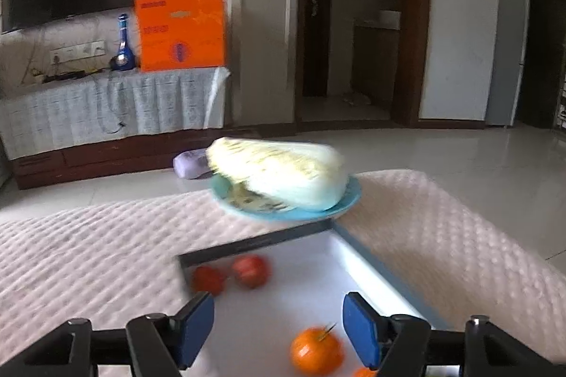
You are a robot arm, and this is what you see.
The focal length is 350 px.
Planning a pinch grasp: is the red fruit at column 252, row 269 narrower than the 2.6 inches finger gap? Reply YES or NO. YES
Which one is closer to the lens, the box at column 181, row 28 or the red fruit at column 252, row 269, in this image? red fruit
